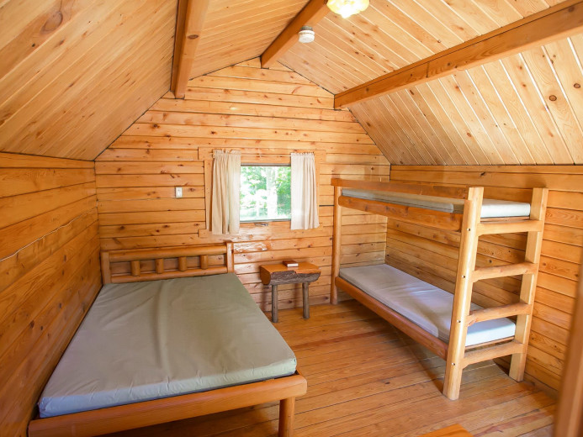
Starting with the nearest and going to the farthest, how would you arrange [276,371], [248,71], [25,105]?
1. [25,105]
2. [276,371]
3. [248,71]

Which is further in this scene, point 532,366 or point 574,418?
point 532,366

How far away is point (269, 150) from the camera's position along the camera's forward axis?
12.5 ft

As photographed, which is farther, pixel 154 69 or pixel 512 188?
pixel 512 188

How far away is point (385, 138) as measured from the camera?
3.99 meters

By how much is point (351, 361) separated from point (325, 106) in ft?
8.84

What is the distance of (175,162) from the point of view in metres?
3.47

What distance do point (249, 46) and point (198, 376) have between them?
272cm

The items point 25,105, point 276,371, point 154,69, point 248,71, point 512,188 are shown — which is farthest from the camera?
point 248,71

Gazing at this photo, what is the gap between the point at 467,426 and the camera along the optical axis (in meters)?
2.32

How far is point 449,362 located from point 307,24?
2.63 m

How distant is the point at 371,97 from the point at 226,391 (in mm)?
2670

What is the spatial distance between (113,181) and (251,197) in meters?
1.41

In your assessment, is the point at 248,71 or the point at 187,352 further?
the point at 248,71

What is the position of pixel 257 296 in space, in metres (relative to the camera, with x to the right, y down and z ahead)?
(-0.39, 0.90, 3.98)

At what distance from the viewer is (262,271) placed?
3.79 meters

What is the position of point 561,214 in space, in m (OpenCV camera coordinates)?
(1.93, -0.03, 2.59)

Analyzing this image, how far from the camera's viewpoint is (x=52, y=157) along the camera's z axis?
2.07m

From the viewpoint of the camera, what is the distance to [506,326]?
2.80 meters

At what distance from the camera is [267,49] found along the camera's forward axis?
11.0 feet

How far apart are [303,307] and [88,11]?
3.29m

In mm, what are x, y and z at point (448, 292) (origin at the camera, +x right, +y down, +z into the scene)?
(1558, 733, 3530)

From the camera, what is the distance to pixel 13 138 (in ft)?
4.70
